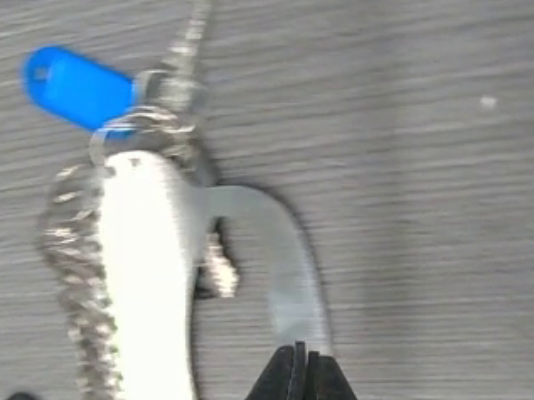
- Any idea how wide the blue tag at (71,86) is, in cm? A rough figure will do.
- 2 centimeters
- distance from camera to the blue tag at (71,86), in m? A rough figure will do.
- 0.23 meters
